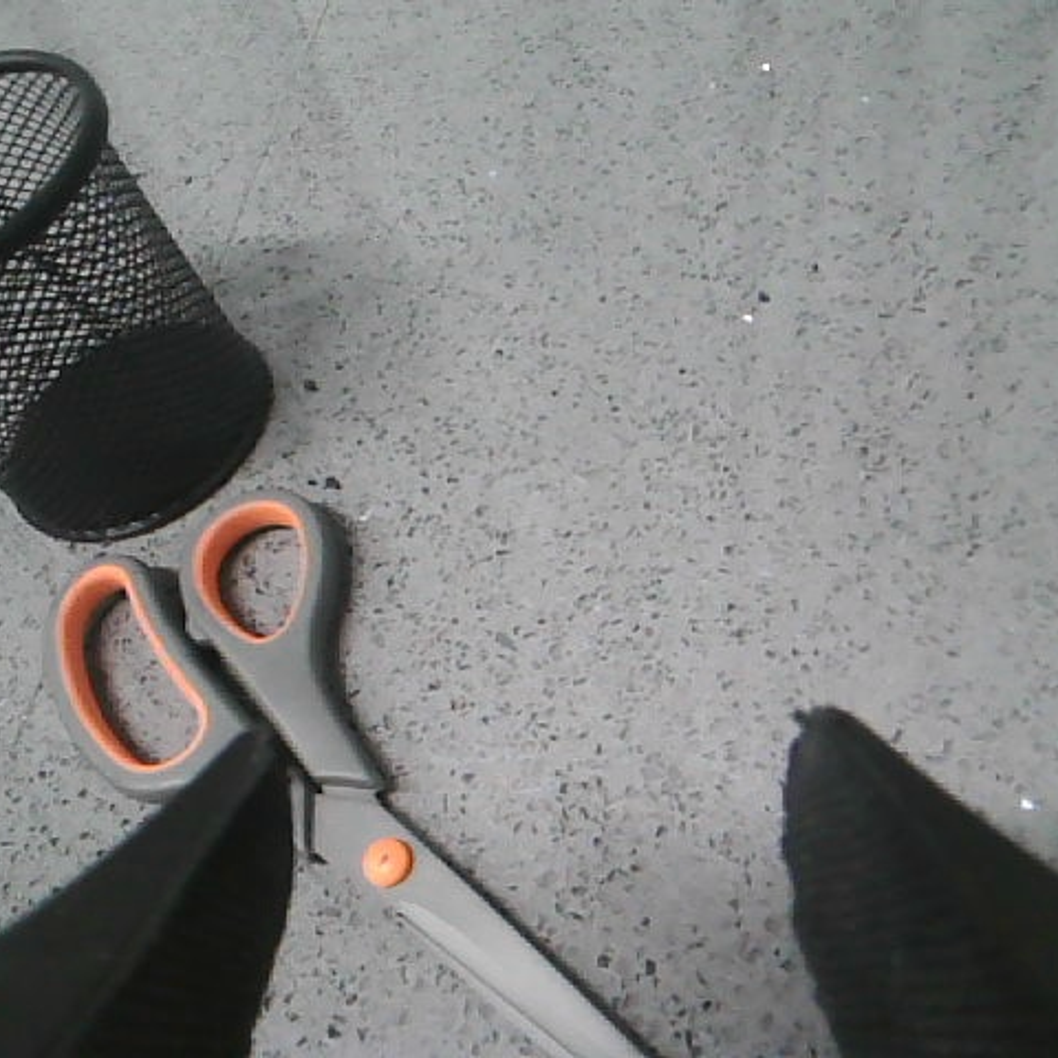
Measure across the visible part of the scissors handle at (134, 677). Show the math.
Physical size: about 3.5 cm
Opposite edges: (63, 716), (195, 645)
Apparent size = sqrt((195 - 63)^2 + (716 - 645)^2) = 150 px
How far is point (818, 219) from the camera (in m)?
0.313
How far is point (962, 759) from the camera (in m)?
0.217
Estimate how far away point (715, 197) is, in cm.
32.9
